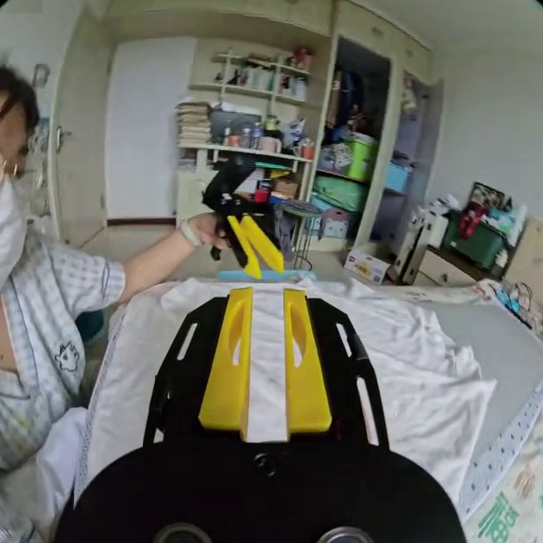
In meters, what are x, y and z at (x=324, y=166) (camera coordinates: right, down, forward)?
(0.589, -1.185, 2.328)

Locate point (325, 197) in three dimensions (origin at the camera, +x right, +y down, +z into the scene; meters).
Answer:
(0.625, -0.867, 2.499)

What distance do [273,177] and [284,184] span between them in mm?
294

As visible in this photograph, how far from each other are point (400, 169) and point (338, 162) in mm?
964

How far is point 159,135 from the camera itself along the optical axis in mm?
2328

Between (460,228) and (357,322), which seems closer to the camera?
(357,322)

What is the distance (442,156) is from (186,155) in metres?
2.927

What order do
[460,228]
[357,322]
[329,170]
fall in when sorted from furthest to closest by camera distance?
1. [329,170]
2. [460,228]
3. [357,322]

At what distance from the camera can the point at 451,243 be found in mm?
1747

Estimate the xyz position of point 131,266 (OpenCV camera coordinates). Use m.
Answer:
(-0.336, -0.019, 0.477)

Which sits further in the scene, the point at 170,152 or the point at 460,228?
the point at 170,152

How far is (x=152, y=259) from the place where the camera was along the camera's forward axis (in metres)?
0.486

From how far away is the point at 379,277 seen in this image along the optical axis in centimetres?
204.1

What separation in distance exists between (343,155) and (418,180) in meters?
1.107

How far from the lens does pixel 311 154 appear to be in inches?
87.76

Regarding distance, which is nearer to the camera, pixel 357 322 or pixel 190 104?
pixel 357 322

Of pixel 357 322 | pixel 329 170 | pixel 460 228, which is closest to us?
pixel 357 322

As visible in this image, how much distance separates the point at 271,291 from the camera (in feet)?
1.942

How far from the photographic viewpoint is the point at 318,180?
8.029ft

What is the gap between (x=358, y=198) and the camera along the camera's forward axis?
2.508 metres

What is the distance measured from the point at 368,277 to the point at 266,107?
235.0 centimetres

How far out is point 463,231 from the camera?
5.230 ft

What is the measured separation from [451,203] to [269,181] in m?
2.009
